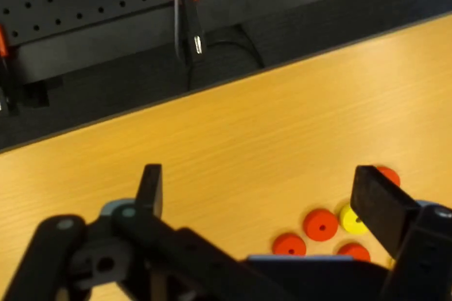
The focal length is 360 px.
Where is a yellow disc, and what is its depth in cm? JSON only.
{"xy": [351, 224], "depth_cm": 40.0}
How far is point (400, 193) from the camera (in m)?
0.129
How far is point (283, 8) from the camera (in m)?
0.443
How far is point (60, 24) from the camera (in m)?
0.411
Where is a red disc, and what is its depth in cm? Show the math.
Position in the image: (320, 225)
Edge pixels: (305, 217), (335, 232)
Apparent size = sqrt((335 - 305)^2 + (232 - 217)^2) = 34 px
Real size ≈ 3.8 cm
Depth = focal length * real size / apparent size = 360 * 3.8 / 34 = 40.2 cm
